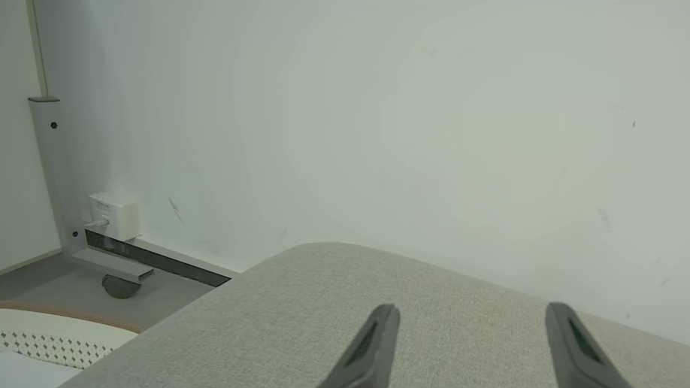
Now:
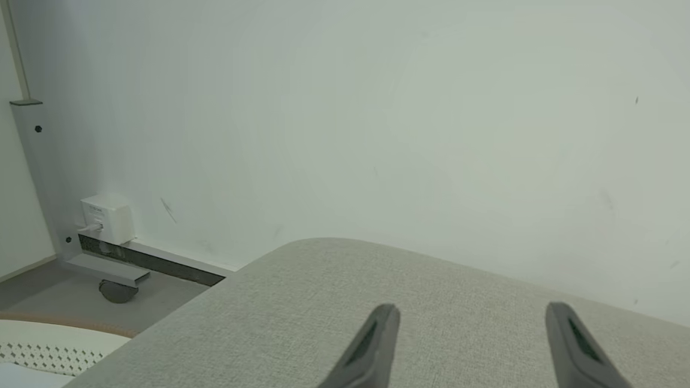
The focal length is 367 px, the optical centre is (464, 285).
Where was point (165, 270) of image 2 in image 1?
[168, 268]
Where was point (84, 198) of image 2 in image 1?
[92, 194]
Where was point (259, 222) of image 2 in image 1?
[264, 224]
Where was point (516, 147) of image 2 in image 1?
[517, 163]
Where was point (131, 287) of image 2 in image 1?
[134, 283]
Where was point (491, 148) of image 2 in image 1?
[493, 163]
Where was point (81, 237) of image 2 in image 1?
[87, 232]
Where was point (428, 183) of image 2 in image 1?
[431, 193]
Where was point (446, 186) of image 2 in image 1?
[449, 198]
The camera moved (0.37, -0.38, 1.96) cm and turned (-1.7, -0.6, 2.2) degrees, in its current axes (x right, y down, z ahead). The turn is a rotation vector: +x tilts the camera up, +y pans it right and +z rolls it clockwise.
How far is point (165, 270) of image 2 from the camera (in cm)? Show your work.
In image 1: (168, 268)
Lens distortion: too large to triangulate
Estimated depth ≈ 88.7 cm
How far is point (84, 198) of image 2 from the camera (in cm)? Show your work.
In image 1: (92, 194)
Lens distortion: too large to triangulate
Estimated depth ≈ 80.2 cm
